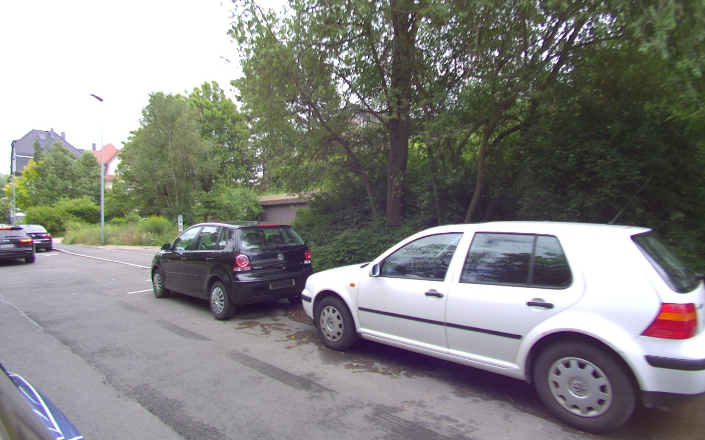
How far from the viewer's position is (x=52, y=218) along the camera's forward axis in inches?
1356

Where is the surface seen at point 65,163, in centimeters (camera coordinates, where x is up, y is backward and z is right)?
(720, -4952, -3750)

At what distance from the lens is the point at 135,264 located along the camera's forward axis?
12.9 m

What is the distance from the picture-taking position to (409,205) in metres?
8.97

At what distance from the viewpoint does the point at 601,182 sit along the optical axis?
608 cm

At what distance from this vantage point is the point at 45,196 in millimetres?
44642

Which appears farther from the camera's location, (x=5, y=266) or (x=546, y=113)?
(x=5, y=266)

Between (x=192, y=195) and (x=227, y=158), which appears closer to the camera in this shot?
(x=192, y=195)

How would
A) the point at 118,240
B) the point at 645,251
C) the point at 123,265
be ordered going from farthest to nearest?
the point at 118,240, the point at 123,265, the point at 645,251

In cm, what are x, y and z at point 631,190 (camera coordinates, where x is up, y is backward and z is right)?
(41, -551, 398)

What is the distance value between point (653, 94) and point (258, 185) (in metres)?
28.5

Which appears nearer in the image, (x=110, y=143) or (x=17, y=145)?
(x=17, y=145)

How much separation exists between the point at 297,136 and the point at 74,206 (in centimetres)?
3603

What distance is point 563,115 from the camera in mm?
6125

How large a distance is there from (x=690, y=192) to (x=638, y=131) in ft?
4.28

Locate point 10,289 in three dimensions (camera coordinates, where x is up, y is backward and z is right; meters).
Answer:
(-1.50, -8.48, -7.61)

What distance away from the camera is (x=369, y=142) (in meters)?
11.1

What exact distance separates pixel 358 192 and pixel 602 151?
812 cm

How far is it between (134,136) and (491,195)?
30039mm

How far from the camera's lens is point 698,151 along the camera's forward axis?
572 cm

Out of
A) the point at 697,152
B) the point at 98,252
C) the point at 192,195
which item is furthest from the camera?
the point at 192,195

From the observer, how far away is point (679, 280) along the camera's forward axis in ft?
8.01

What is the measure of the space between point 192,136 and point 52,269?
13725 millimetres
